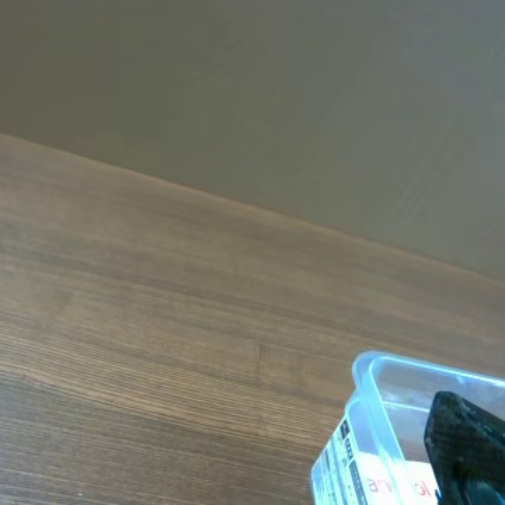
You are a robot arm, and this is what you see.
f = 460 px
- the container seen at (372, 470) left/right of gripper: right
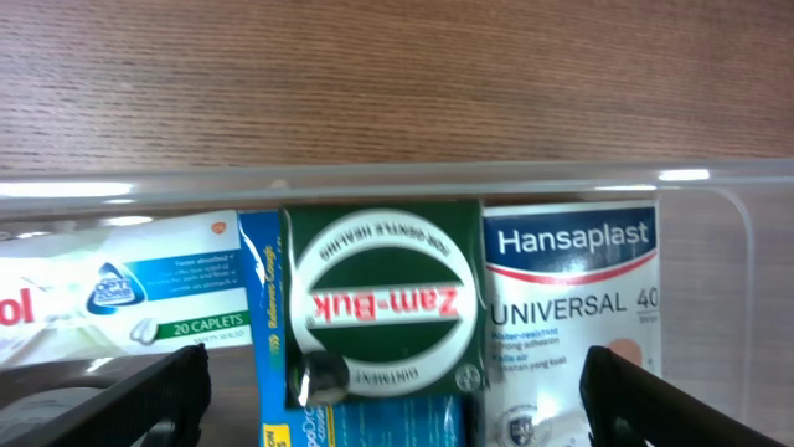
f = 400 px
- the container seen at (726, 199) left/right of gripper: right
